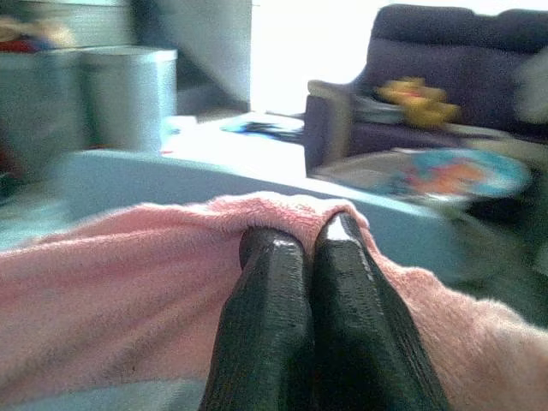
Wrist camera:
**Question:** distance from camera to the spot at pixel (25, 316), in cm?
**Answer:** 10.1 centimeters

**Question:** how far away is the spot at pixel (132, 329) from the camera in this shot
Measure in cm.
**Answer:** 9.8 centimeters

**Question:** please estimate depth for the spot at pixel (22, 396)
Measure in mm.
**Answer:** 95 millimeters

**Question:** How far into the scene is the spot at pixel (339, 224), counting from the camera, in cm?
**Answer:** 8.1 centimeters

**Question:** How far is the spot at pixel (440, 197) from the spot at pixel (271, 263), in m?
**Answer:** 1.031 meters

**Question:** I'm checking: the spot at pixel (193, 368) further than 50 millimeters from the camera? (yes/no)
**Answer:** yes

